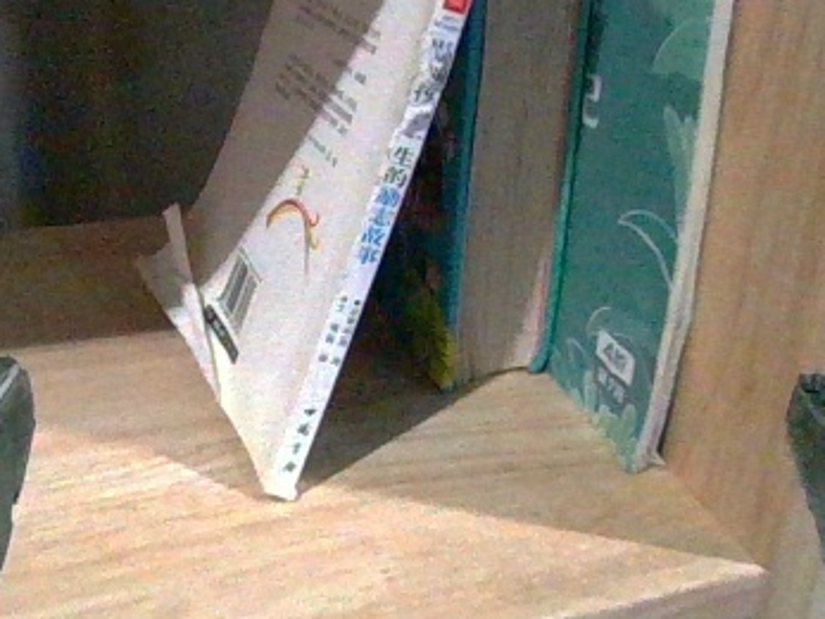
**Question:** Look at the thin paperback: is the teal patterned cover @ (662, 94) to its left or its right in the photo?
A: left
B: right
**Answer:** B

**Question:** In the image, to move the thick book to the thin paperback, is the direction down or up?
A: down
B: up
**Answer:** A

**Question:** With the thick book as reference, select right or left: where is the teal patterned cover @ (662, 94) in the image?
A: left
B: right
**Answer:** B

